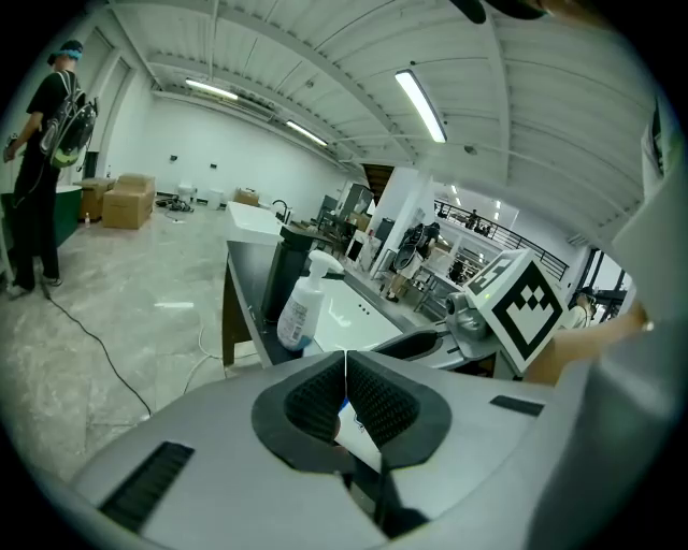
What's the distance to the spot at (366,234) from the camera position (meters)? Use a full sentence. Judging by eye, the spot at (366,234) is 3.37 meters from the camera.
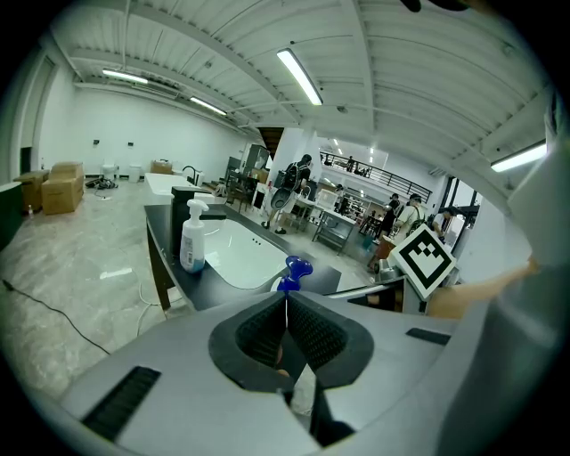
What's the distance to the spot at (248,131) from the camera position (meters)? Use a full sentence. Judging by eye, the spot at (248,131) is 4.49 meters from the camera.
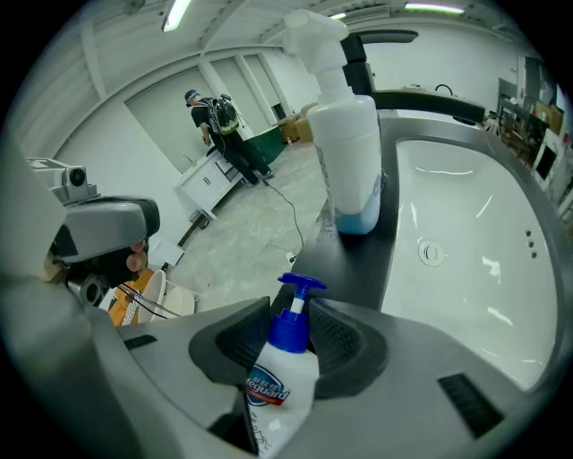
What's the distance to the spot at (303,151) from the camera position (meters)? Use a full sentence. Judging by eye, the spot at (303,151) is 2.40 meters from the camera.
